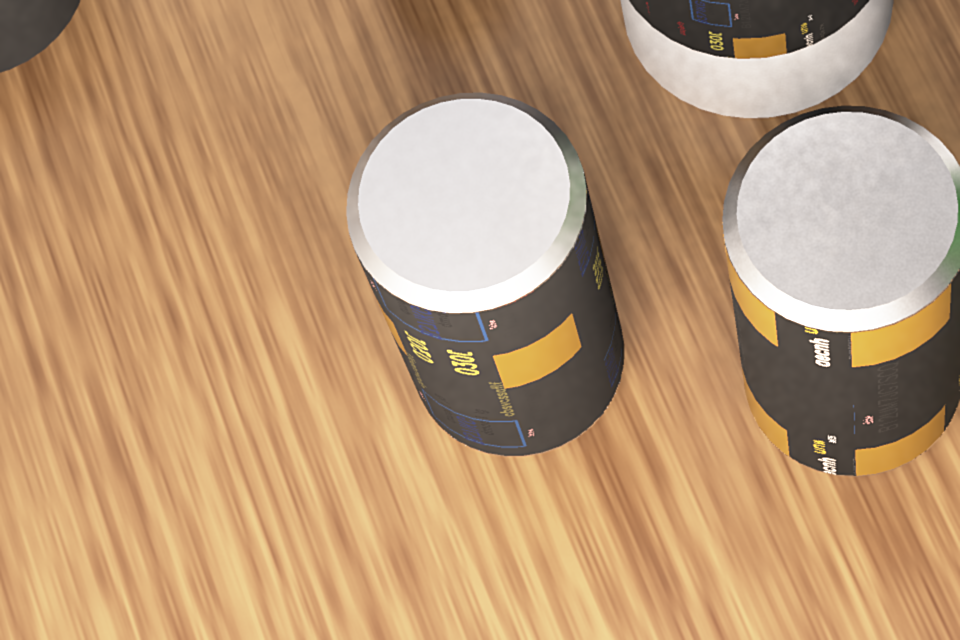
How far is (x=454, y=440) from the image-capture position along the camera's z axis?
83.4 centimetres

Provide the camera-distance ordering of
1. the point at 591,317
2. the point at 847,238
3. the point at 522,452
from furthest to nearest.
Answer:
the point at 522,452
the point at 591,317
the point at 847,238

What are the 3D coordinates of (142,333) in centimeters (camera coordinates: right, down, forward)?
(-10.8, 0.4, 86.4)

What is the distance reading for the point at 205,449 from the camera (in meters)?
0.845

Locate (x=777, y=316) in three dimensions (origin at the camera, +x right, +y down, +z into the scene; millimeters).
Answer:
(78, -1, 711)

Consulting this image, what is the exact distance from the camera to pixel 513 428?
80.2 cm

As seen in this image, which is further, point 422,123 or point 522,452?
point 522,452

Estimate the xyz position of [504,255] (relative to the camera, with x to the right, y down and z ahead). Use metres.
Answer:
(0.007, -0.017, 0.721)

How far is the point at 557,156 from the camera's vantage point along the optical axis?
0.731m

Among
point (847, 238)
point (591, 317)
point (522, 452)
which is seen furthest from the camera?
point (522, 452)

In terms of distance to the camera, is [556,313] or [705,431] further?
[705,431]

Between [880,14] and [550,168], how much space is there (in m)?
0.169

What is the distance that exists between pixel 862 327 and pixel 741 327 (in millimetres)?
58

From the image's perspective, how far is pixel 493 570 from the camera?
816 millimetres

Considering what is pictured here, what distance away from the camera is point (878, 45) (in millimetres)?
864

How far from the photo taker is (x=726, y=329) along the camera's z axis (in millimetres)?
836

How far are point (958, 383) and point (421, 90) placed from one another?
207 mm

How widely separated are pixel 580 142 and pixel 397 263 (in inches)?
6.25

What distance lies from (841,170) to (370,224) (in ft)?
0.417

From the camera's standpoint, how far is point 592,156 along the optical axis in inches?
34.08

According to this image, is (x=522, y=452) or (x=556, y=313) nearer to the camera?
(x=556, y=313)

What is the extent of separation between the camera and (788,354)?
2.400ft
